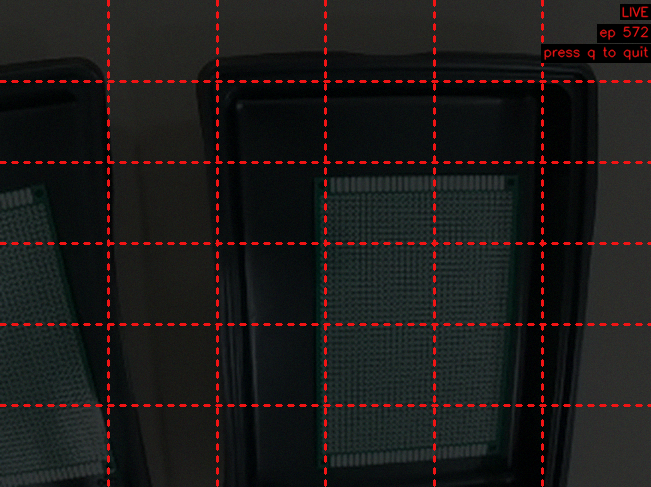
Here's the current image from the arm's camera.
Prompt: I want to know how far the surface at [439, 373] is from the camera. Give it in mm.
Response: 294mm

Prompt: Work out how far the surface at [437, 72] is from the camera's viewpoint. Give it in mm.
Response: 243mm

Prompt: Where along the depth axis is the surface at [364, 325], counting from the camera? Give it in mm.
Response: 284mm

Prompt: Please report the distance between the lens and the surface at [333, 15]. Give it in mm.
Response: 260mm

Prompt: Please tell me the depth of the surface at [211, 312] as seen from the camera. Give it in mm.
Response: 276mm

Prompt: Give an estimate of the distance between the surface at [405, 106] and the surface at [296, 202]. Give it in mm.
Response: 53mm

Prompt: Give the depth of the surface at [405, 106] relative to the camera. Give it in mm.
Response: 266mm

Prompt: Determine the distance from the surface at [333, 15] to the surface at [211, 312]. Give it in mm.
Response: 121mm

